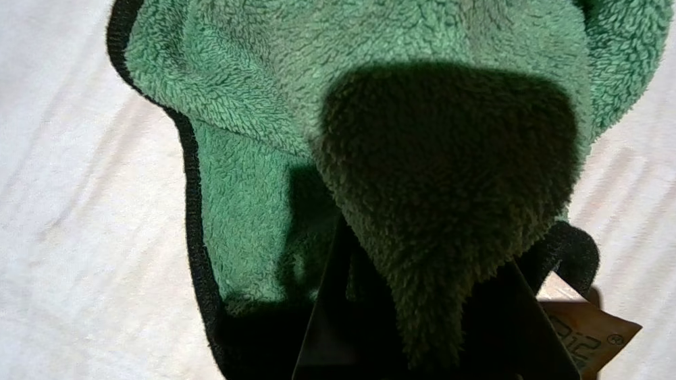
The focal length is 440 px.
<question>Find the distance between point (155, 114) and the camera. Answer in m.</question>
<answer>about 0.157m</answer>
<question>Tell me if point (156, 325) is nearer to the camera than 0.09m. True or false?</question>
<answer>false</answer>
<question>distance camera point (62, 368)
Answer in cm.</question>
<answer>about 16.7cm</answer>
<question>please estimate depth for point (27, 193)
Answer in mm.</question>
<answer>about 165mm</answer>
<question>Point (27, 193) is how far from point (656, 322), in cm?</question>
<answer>about 22.6cm</answer>
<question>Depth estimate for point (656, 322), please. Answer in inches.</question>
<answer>about 5.4in</answer>
